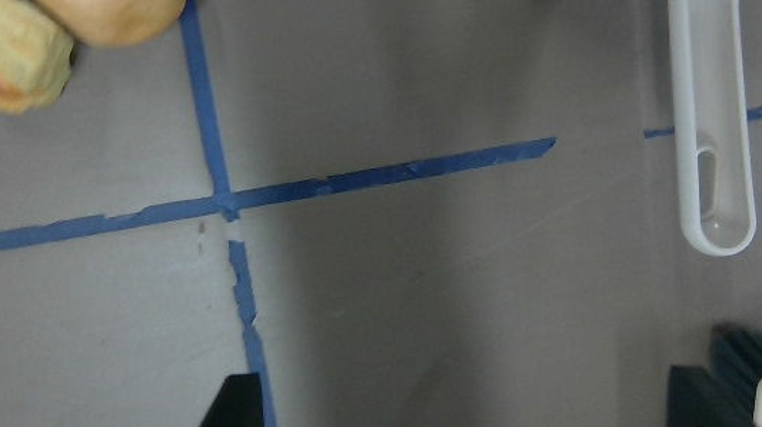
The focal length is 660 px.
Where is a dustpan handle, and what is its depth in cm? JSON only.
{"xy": [708, 80], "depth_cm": 30.6}
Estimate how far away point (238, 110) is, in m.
0.350
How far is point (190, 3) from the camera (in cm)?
33.9
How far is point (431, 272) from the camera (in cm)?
37.7
